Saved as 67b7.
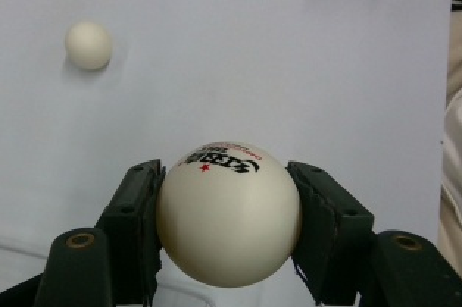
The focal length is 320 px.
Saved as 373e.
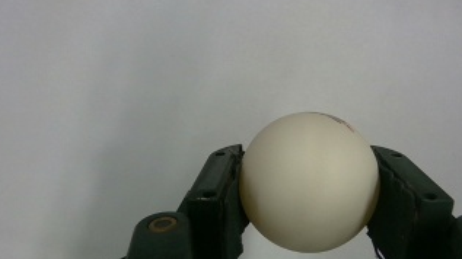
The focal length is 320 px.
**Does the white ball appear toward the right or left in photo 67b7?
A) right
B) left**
B) left

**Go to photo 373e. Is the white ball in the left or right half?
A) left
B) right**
B) right

